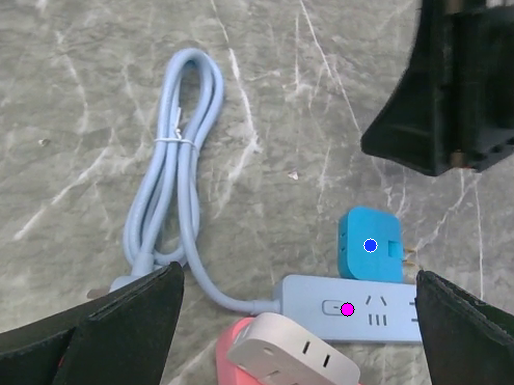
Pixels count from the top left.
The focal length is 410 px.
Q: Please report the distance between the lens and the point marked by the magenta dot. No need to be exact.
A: About 283 mm.
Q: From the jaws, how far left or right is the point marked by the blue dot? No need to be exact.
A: Right 50 mm.
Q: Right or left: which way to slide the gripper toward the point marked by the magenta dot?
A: Right.
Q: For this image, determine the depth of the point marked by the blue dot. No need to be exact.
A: About 331 mm.
